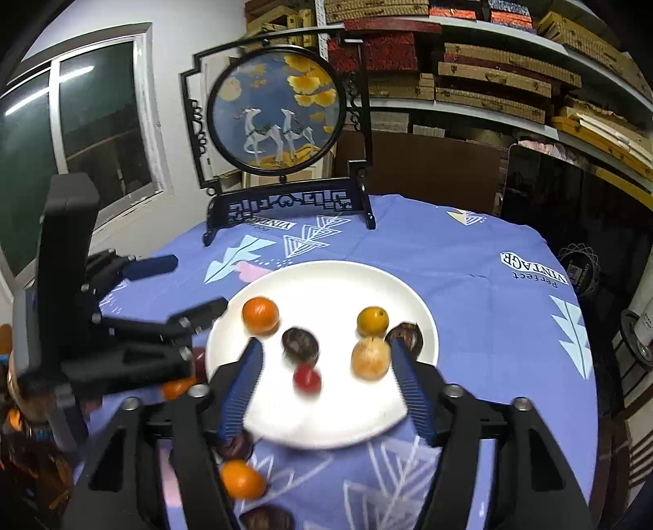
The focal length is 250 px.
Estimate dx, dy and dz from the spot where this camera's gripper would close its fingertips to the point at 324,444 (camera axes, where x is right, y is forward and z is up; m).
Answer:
(-0.004, 0.037, -0.094)

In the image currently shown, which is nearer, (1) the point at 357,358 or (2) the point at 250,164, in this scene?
(1) the point at 357,358

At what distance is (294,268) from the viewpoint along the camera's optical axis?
14.20 inches

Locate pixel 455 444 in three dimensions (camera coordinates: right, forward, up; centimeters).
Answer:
(3.6, 5.2, -4.7)

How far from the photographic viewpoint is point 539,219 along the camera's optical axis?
77.5cm

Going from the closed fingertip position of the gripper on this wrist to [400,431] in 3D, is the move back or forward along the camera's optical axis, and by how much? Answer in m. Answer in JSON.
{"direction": "forward", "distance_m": 0.067}

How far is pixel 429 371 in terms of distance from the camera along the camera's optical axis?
9.0 centimetres

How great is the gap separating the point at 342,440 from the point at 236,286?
0.973 feet

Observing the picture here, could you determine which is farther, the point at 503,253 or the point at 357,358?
the point at 503,253

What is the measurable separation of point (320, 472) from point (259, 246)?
418 millimetres

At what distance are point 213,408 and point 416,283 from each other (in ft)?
1.13

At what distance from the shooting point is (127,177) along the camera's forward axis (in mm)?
986

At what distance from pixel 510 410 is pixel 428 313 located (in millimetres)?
215

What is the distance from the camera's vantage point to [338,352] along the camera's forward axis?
27.4 cm

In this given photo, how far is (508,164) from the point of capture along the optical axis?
2.497 feet

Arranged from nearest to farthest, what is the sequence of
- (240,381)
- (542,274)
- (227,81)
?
(240,381)
(542,274)
(227,81)

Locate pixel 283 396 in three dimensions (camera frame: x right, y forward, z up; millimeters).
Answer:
(-46, 233, -121)

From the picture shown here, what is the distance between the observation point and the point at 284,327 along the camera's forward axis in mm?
307

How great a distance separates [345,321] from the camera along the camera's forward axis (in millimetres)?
311

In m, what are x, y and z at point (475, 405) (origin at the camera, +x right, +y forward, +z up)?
(0.049, 0.066, -0.043)

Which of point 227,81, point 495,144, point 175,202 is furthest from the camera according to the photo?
point 175,202

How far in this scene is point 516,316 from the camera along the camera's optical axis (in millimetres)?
280

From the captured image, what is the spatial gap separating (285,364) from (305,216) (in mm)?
408

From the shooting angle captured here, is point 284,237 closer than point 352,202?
Yes

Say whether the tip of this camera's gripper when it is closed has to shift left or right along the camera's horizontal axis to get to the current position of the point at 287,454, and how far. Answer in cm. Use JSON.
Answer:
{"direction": "left", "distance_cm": 3.8}

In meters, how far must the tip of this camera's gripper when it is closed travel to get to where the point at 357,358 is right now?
0.12

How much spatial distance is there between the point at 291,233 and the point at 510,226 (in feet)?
1.78
